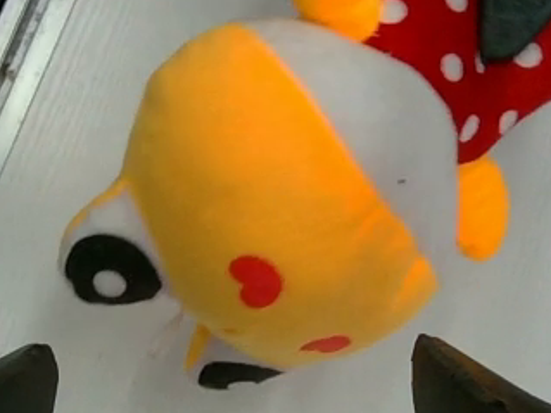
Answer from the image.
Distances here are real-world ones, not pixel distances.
Going straight from the spot at pixel 132,336 to the spot at pixel 538,30 covers 0.215 m.
The spot at pixel 538,30 is at a depth of 0.197 m.
Comparing the spot at pixel 354,40 and the spot at pixel 132,336, the more distant object is the spot at pixel 132,336.
In this image, the depth of the spot at pixel 23,375 is roughly 0.124 m.
The photo places the spot at pixel 370,256 at a depth of 0.166 m.
